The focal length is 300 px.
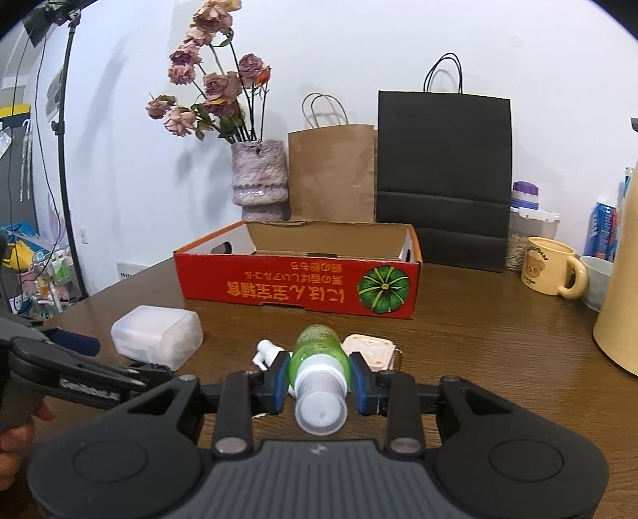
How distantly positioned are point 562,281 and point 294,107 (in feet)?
2.249

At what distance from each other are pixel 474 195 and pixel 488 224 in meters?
0.059

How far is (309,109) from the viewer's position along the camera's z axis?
2.032ft

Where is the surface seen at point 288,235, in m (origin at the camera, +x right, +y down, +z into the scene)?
(-0.063, -0.105, 0.575)

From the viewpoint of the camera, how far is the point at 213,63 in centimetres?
64.2

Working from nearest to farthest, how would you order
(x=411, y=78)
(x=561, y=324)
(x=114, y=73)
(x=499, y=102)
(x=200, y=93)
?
(x=561, y=324)
(x=499, y=102)
(x=411, y=78)
(x=200, y=93)
(x=114, y=73)

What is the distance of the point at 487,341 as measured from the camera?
0.945 ft

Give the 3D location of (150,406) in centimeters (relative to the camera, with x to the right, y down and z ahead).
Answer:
(-4.9, 3.4, 7.1)

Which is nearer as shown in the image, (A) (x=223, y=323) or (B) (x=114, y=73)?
(A) (x=223, y=323)

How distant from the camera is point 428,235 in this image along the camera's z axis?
519mm

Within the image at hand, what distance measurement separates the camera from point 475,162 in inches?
17.20

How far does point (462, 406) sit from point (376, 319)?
273mm

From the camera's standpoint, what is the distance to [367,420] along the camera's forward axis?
20.2cm

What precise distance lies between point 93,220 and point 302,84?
4.138 feet

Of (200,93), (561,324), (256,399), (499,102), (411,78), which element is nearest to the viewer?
(256,399)

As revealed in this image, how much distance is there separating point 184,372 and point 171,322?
1.95 inches

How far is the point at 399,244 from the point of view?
52.8 centimetres

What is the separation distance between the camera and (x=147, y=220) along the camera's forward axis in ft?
3.213

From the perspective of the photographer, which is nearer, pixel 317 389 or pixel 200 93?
pixel 317 389

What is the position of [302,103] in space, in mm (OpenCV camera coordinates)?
(-44, -450, 618)

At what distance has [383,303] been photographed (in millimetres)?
339

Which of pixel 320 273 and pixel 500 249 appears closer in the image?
pixel 320 273

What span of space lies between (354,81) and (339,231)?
367mm
